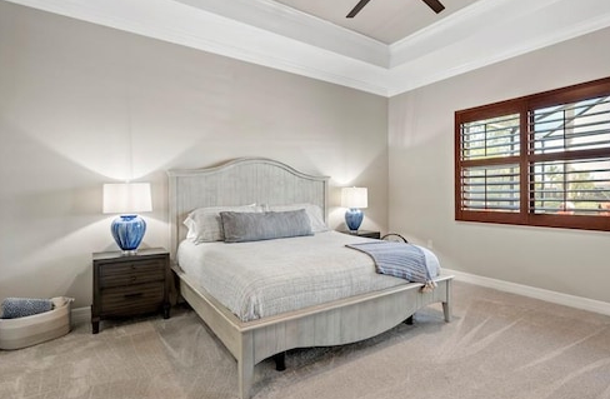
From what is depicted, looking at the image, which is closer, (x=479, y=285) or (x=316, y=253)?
(x=316, y=253)

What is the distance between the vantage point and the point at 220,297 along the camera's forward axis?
2.46 meters

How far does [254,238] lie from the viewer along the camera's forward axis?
3.44 m

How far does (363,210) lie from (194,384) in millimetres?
3549

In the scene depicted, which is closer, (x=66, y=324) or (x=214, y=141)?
(x=66, y=324)

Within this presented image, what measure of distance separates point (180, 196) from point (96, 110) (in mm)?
1081

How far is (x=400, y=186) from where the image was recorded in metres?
5.28

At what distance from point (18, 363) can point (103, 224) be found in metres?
1.26

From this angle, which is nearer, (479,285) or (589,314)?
(589,314)

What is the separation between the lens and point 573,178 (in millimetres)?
3351

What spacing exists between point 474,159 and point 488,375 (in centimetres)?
282

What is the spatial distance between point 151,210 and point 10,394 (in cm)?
171

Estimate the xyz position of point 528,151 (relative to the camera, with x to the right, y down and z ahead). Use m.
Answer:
(2.45, -0.52, 3.72)

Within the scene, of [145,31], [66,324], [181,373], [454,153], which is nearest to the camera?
[181,373]

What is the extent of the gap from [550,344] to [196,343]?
264 cm

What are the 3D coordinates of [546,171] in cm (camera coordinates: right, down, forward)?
(255, -29, 356)

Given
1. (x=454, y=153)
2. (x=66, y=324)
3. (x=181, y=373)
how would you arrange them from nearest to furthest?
(x=181, y=373)
(x=66, y=324)
(x=454, y=153)

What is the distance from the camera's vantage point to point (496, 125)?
13.3 ft

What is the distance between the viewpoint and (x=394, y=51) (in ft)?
15.2

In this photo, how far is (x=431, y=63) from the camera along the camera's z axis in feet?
14.4

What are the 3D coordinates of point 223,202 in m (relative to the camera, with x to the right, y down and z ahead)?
(-0.89, 0.02, 4.07)

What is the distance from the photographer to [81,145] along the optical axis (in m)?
3.42

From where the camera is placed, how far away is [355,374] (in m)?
2.26
